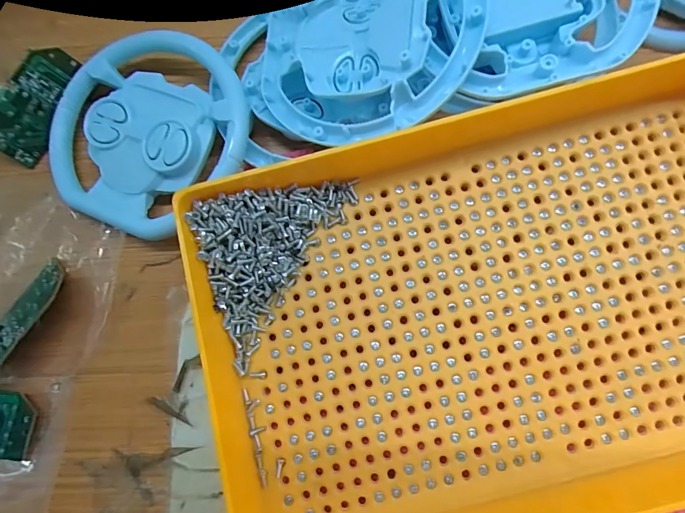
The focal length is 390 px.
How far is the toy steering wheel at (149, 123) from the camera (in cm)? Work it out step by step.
Opposite edges: (149, 30), (149, 240)
True span ≈ 10.4 cm
Span in pixels = 240 - 30 = 210 px
Distance = focal length · true span / span in pixels = 390 · 10.4 / 210 = 19.3 cm
